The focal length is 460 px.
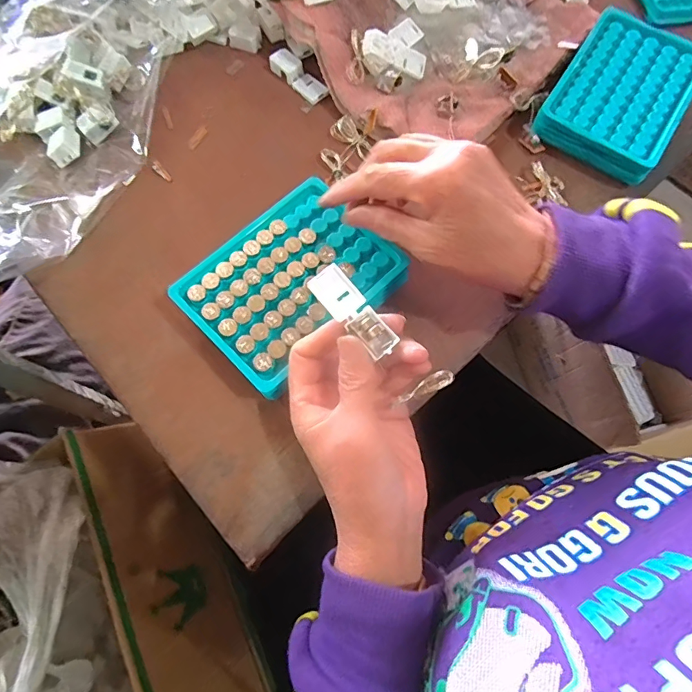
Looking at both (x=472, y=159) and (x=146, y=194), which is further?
(x=146, y=194)

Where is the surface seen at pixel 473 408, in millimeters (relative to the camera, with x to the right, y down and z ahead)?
(138, 68, 494)

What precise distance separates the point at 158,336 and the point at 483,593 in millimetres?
250

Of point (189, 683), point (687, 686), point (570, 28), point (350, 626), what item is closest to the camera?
point (687, 686)

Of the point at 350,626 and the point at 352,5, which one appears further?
the point at 352,5

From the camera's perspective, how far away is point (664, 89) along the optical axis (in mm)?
364

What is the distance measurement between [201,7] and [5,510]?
0.470 m

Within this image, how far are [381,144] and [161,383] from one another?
0.204 metres

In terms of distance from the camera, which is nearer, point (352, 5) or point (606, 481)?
point (606, 481)

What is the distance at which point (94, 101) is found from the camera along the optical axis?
35.3 cm

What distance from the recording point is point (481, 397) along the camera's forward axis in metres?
0.499

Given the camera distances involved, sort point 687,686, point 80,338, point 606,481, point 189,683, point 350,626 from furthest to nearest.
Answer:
point 189,683
point 80,338
point 606,481
point 350,626
point 687,686

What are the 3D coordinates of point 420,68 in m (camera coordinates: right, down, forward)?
(0.062, -0.231, 0.379)

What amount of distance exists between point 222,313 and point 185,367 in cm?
4.9

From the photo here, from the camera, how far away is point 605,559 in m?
0.226

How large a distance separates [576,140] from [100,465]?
1.875ft

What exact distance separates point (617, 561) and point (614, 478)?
0.056m

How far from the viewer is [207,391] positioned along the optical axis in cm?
30.0

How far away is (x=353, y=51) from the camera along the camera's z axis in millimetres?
366

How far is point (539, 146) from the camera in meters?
0.371

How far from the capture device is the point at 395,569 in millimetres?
242

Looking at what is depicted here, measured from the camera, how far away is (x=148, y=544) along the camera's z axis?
1.672ft

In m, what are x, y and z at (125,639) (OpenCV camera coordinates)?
(-0.216, 0.287, 0.445)
